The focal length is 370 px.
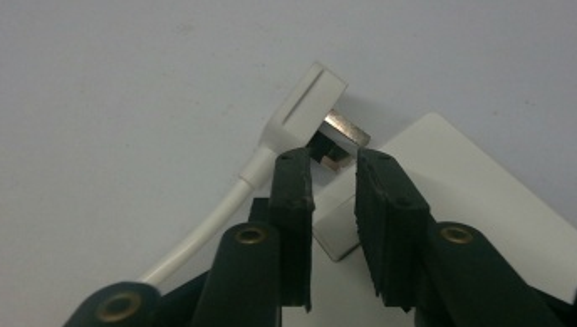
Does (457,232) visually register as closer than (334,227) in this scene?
Yes

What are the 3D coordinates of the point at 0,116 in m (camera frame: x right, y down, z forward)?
(-0.161, -0.026, 0.208)

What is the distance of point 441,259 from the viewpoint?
0.203ft

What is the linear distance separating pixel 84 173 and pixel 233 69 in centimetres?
8.9

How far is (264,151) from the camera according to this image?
138 mm

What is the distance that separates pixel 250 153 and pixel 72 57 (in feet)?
0.45

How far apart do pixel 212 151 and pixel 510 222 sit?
4.84 inches

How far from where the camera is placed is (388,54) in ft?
0.58

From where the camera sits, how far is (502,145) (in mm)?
146

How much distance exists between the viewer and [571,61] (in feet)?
0.51

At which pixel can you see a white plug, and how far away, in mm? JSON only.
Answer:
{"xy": [302, 108], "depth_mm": 131}

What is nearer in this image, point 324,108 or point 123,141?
point 324,108

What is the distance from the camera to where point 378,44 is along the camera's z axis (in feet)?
0.59

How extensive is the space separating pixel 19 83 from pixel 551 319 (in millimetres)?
266

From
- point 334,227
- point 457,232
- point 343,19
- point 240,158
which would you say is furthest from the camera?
point 343,19

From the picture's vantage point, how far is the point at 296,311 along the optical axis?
0.11 meters

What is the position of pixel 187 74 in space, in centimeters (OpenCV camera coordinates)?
(-5.4, -4.8, 19.6)

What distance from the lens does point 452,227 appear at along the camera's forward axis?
7.0 centimetres
